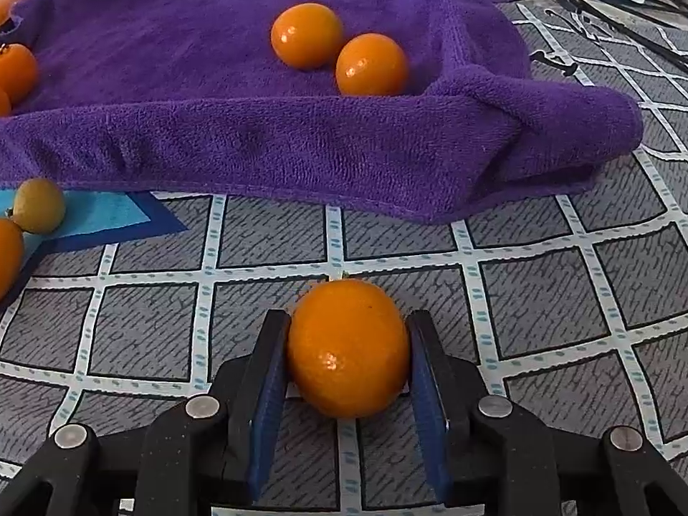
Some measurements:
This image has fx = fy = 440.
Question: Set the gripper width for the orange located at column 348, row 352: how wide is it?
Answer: 3 centimeters

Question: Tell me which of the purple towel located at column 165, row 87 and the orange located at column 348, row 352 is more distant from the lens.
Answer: The purple towel

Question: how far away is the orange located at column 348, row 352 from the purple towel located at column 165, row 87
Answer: 17 centimeters

